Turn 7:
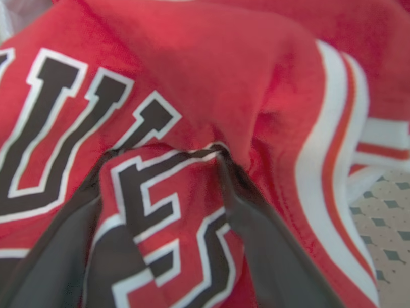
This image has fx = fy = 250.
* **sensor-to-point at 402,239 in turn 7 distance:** 13 centimetres
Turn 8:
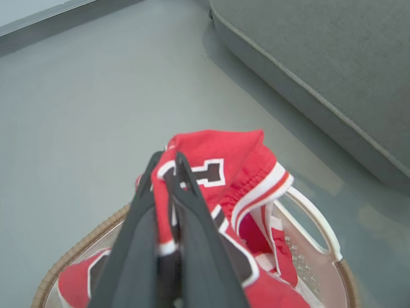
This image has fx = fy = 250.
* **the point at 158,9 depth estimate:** 69 centimetres
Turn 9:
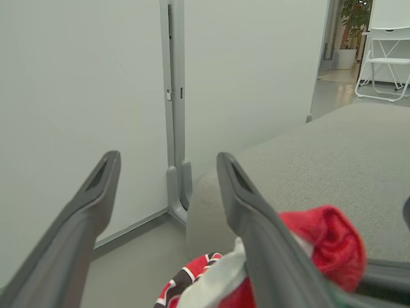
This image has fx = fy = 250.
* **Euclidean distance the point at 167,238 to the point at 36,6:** 79 centimetres
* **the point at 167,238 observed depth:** 89 centimetres
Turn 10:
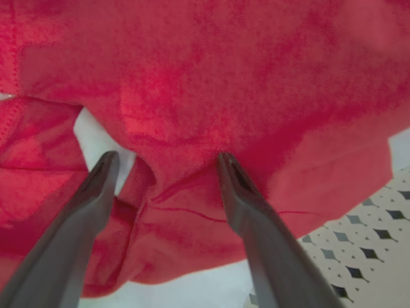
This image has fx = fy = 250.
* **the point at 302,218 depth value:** 14 centimetres
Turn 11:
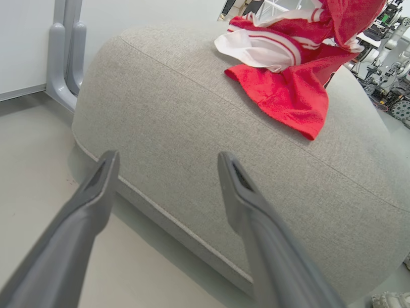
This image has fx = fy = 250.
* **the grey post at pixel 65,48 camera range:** 61 centimetres
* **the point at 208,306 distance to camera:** 46 centimetres
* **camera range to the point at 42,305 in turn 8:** 21 centimetres
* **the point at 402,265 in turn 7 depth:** 12 centimetres
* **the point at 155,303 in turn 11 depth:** 42 centimetres
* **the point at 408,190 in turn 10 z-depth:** 14 centimetres
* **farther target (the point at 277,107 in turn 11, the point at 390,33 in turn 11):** the point at 390,33 in turn 11
